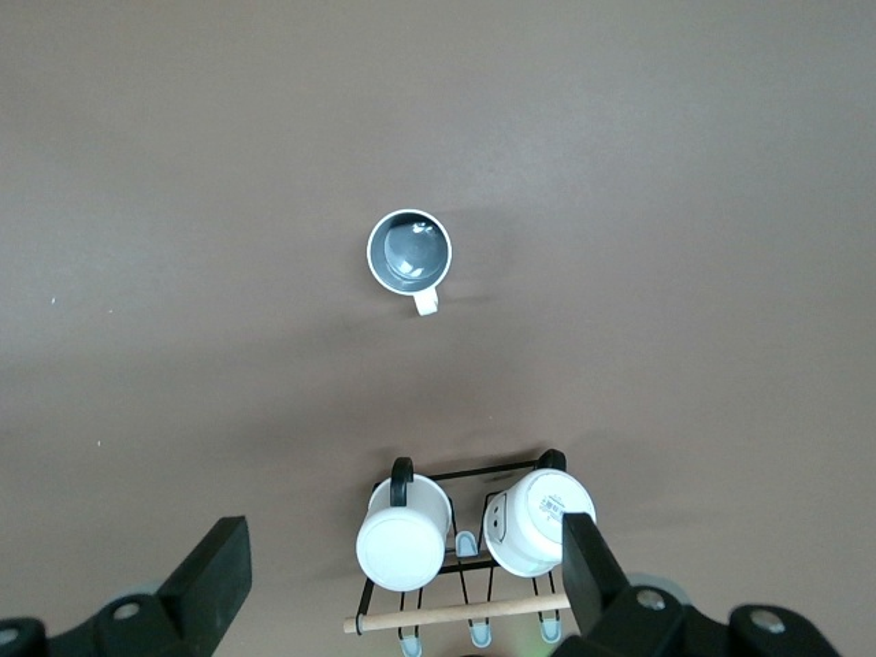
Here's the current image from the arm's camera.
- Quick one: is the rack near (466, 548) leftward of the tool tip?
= no
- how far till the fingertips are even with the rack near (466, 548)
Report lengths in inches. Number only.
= 13.6
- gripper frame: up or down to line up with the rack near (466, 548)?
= down
